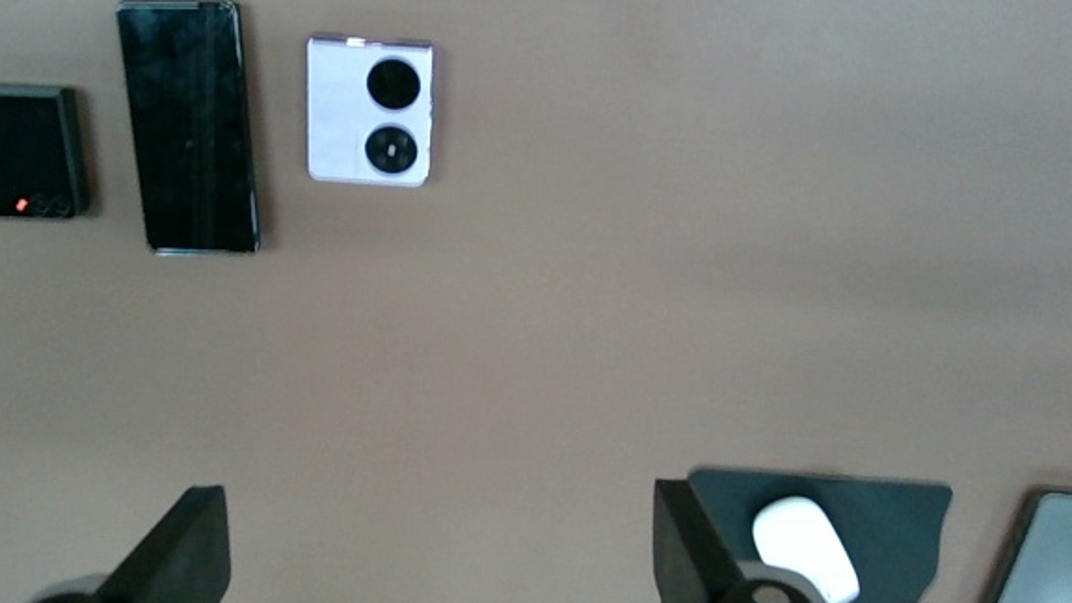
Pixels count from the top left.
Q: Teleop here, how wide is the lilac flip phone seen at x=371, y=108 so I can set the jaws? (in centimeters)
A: Roughly 7.6 centimetres
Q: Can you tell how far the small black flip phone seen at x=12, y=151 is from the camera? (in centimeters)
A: Roughly 44.3 centimetres
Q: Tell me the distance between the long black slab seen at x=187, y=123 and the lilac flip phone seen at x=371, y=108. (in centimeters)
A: Roughly 11.5 centimetres
